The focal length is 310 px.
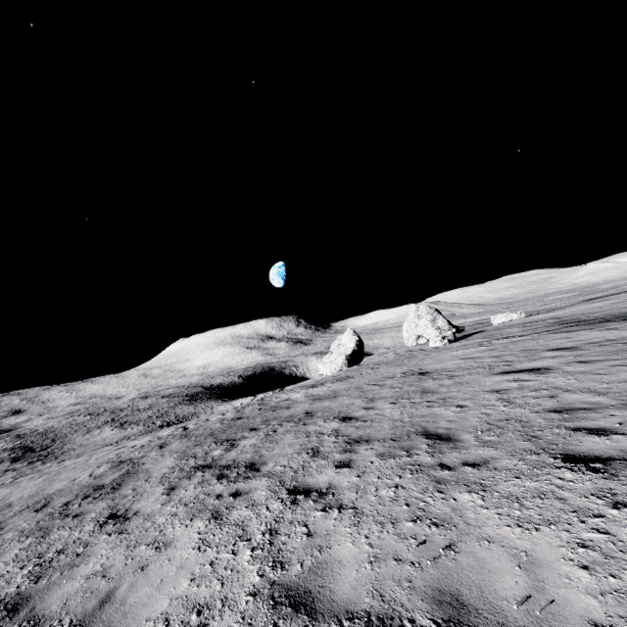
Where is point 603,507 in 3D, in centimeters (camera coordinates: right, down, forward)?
(305, 205, 330)

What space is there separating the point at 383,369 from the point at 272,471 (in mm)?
12552

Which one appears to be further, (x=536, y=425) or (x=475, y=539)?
(x=536, y=425)

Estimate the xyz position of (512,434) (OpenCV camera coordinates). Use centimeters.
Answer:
(346, 210, 544)

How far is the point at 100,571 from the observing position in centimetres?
454

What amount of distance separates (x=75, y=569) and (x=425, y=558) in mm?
5185

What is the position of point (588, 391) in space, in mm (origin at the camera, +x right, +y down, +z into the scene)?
(5715, 1620, 6520)

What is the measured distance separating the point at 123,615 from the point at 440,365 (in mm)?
13575

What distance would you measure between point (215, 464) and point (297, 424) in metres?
2.85

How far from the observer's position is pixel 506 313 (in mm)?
35531

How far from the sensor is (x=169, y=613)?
3.38 metres

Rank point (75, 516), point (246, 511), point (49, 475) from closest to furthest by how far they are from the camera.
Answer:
point (246, 511), point (75, 516), point (49, 475)

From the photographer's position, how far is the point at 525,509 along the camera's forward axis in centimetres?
355

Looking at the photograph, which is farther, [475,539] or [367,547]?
[367,547]

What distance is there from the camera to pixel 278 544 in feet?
13.3

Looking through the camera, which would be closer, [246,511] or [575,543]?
[575,543]

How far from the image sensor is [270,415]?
13047 mm

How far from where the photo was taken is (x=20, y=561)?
5.47m

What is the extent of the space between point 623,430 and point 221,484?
23.2 feet

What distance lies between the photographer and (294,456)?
23.3 feet

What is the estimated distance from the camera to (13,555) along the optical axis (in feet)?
18.9

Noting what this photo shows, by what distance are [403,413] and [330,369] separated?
3402 cm

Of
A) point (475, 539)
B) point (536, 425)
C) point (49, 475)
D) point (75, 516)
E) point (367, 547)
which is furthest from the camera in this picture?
point (49, 475)
